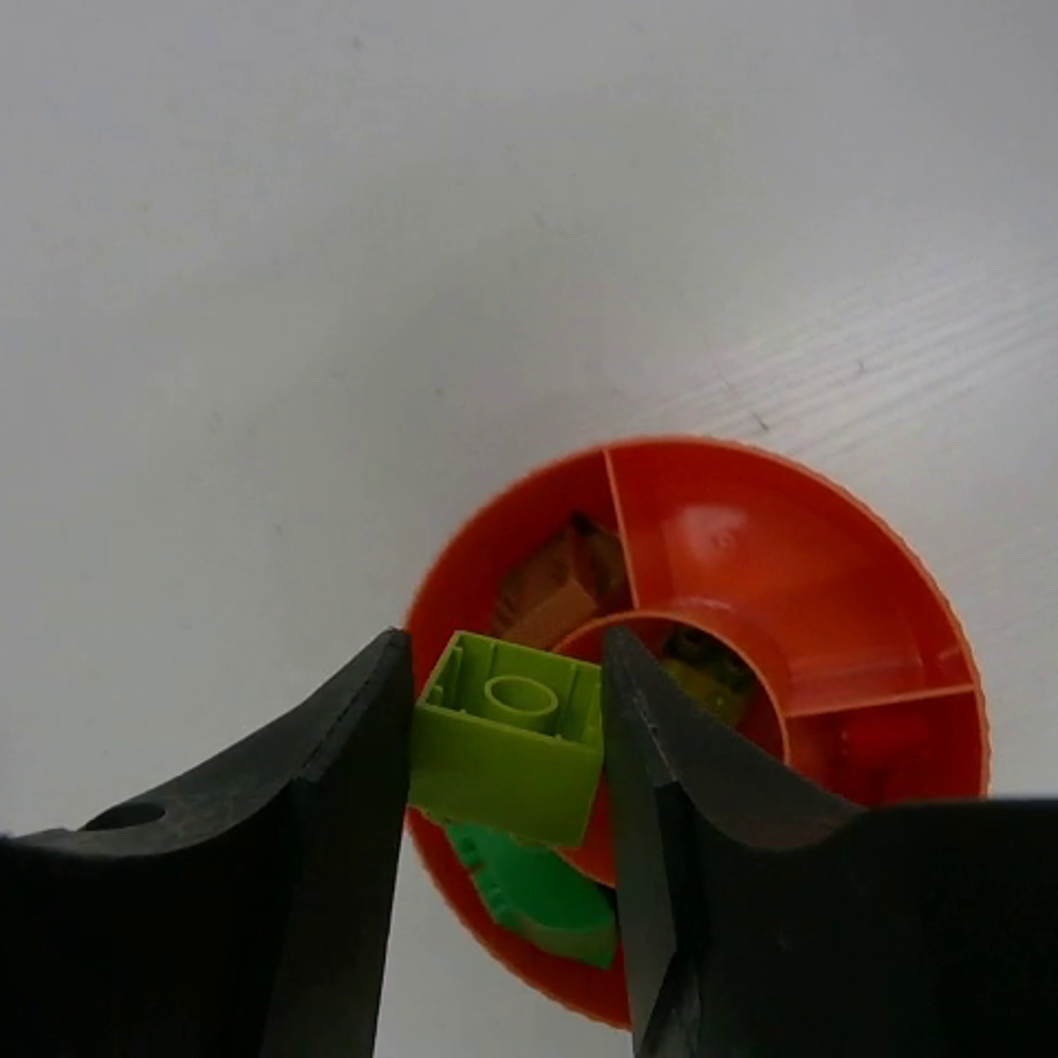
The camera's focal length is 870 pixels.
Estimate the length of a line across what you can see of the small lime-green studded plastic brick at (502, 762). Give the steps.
Actual size: about 3.3 cm
Endpoints: (488, 825), (529, 649)
Size in pixels = sqrt((529 - 488)^2 + (825 - 649)^2) = 181 px
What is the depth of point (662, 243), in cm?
31.7
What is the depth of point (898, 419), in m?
0.291
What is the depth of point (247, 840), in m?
0.066
